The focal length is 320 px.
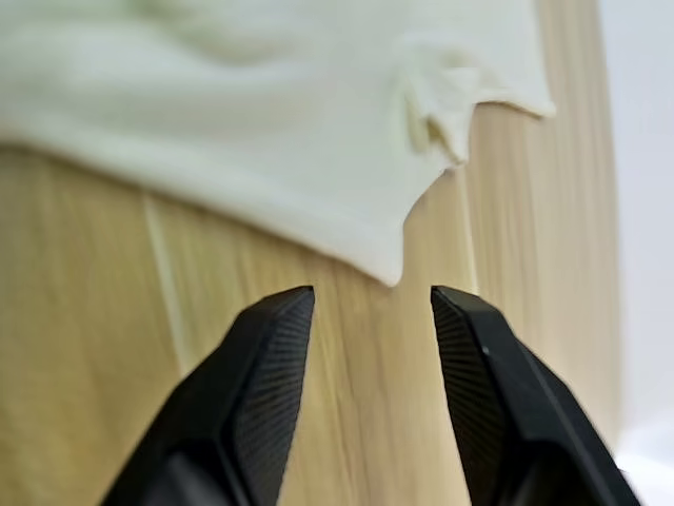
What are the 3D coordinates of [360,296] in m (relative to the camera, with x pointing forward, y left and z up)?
(0.148, -0.008, -0.012)

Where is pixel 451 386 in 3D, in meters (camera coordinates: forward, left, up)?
(0.078, -0.026, -0.028)

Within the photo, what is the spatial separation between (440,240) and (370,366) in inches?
3.41

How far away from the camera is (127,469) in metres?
0.048

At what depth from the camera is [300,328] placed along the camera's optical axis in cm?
8.4

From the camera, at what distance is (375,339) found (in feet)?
0.506

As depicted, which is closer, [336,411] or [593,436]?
[593,436]

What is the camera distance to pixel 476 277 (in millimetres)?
219

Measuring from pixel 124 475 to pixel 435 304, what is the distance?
7.7cm

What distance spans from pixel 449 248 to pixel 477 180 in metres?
0.056

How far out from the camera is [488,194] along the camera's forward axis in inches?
8.83

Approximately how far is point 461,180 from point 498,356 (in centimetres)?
16.5

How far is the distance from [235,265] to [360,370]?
0.078m

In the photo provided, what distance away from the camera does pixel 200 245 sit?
100mm

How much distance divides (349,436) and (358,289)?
0.068 m

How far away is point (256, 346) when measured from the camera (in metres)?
0.063

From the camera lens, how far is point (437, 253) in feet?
0.620

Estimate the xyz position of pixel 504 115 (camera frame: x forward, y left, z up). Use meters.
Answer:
(0.232, -0.117, 0.113)

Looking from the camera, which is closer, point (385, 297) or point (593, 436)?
point (593, 436)

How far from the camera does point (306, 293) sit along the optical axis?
9.0 cm
